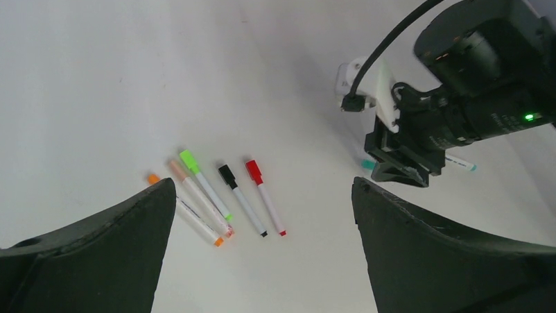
the red-capped pen at (252, 166) offset left or right	Left: 2 centimetres
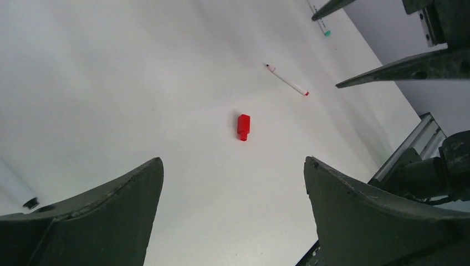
the white pen at (271, 68) offset left or right	Right: 6 centimetres
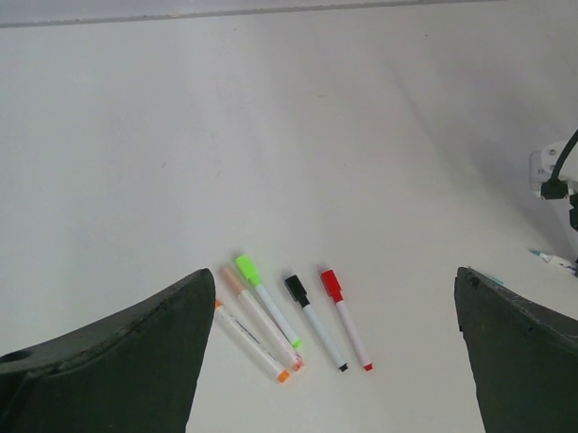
the red-capped pen at (327, 277) offset left or right	Left: 1 centimetre
